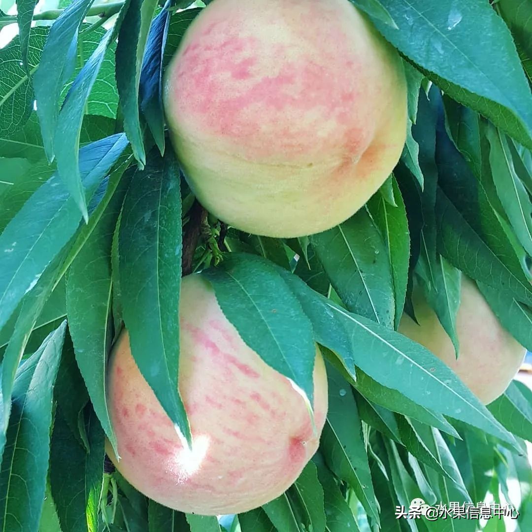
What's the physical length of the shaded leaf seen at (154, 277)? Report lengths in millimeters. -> 101 millimeters.
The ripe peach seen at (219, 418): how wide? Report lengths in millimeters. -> 82 millimeters.
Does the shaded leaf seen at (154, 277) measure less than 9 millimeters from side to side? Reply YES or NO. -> NO.
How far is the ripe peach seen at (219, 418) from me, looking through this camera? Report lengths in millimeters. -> 353 millimeters.
